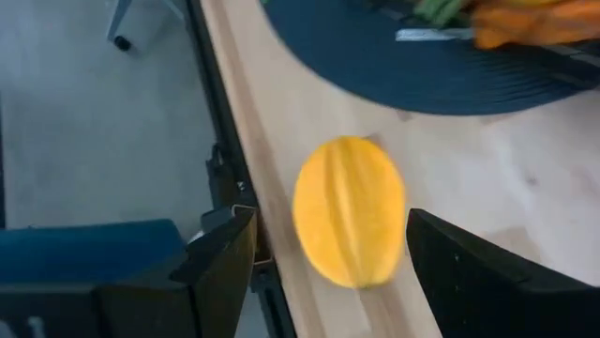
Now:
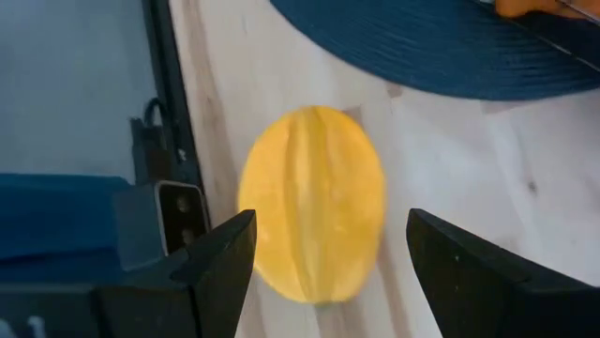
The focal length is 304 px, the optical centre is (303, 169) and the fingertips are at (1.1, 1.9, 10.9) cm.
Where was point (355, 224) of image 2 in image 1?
[385, 223]
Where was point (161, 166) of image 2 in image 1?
[228, 196]
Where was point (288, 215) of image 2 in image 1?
[332, 220]
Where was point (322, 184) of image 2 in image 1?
[356, 195]
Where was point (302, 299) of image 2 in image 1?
[348, 284]
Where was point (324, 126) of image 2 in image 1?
[353, 150]
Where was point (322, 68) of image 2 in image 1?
[345, 105]
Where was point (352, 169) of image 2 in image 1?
[378, 181]
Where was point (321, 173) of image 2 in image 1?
[354, 186]
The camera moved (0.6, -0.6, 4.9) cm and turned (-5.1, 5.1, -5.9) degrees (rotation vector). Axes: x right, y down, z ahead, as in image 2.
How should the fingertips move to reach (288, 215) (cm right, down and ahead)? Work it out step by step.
Same point in image 1: (332, 220)
Lens distortion: small
Without the rotation = (332, 220) rotated by (5.1, -5.1, 5.9) degrees = (301, 194)
Parallax in y = 194 − 215 = -21 px
Pixels from centre = 194 − 169 = 25 px
Depth = (focal length × move down − pixels from centre × move ahead) ÷ parallax = (304 × (-0.6) − 25 × 4.9) ÷ (-21) = (-182.4 − 122.5) ÷ (-21) = -304.9 ÷ (-21) = 14.5 cm
Right of the camera = (x − centre x) × depth ÷ focal length = (288 − 303) × 14.5 ÷ 304 = -0.7 cm
Down from the camera = (y − centre y) × depth ÷ focal length = (215 − 169) × 14.5 ÷ 304 = 2.2 cm
From the fingertips = (right, down, depth) − fingertips = (-0.7, 2.2, 14.5) − (1.1, 1.9, 10.9) = (-1.8, 0.3, 3.6) cm
Between the fingers? no
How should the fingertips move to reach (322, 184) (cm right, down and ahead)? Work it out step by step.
Same point in image 1: (356, 195)
Lens distortion: small, but the point shifts too little to triangulate reliably
Depth by eye ≈ 13.5 cm
Right of the camera = (x − centre x) × depth ÷ focal length = (322 − 303) × 13.5 ÷ 304 = 0.8 cm
Down from the camera = (y − centre y) × depth ÷ focal length = (184 − 169) × 13.5 ÷ 304 = 0.7 cm
From the fingertips = (right, down, depth) − fingertips = (0.8, 0.7, 13.5) − (1.1, 1.9, 10.9) = (-0.3, -1.2, 2.6) cm
Between the fingers? no
